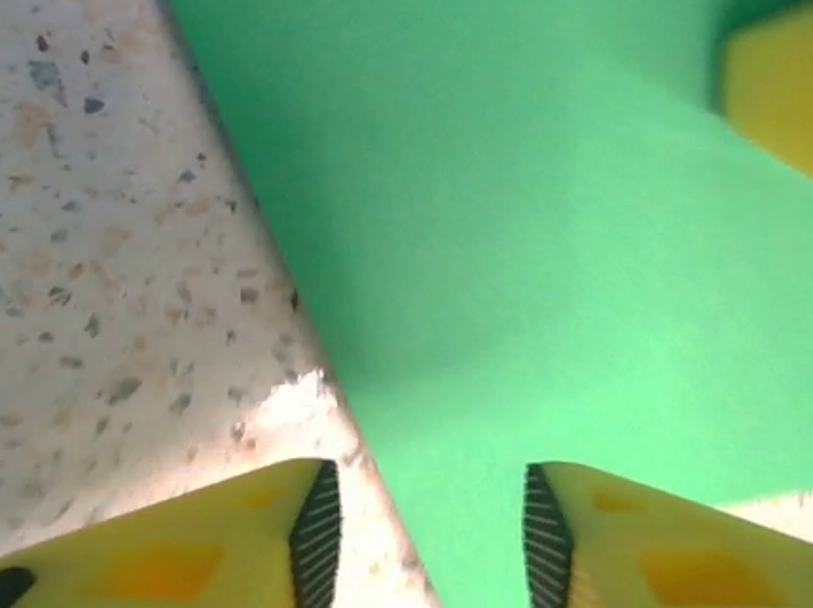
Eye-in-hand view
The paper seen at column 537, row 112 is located 5.9 cm from the end effector's fingertips.
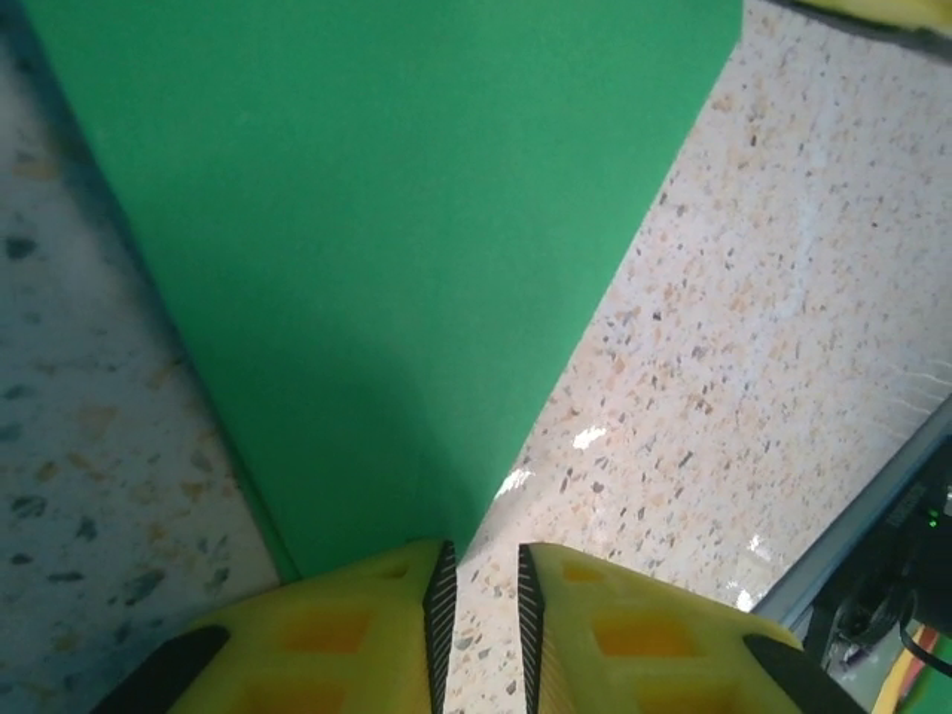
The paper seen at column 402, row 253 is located 5.3 cm from the end effector's fingertips.
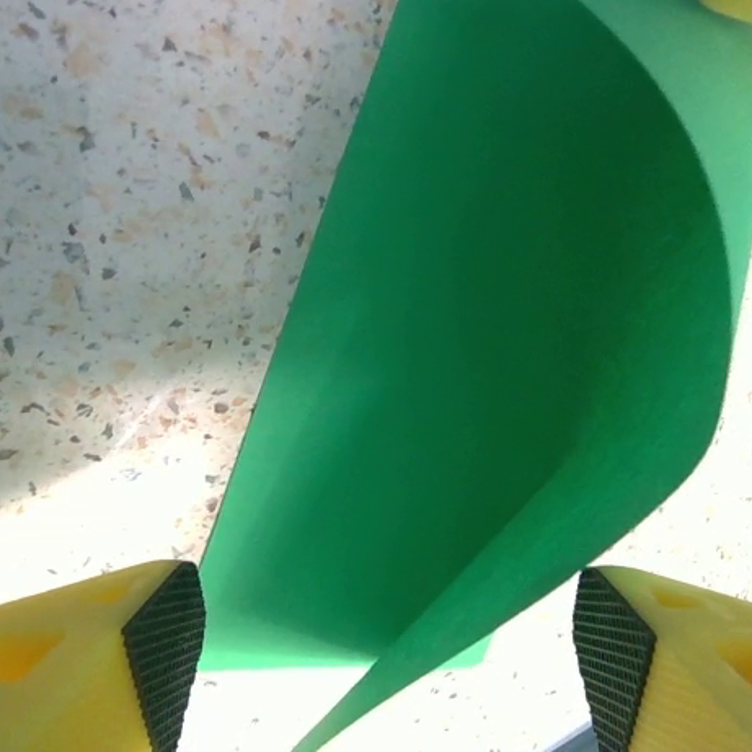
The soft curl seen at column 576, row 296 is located 8.3 cm from the end effector's fingertips.
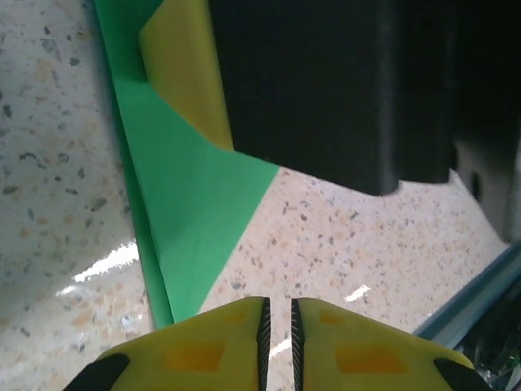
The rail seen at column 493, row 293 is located 31.3 cm from the end effector's fingertips.
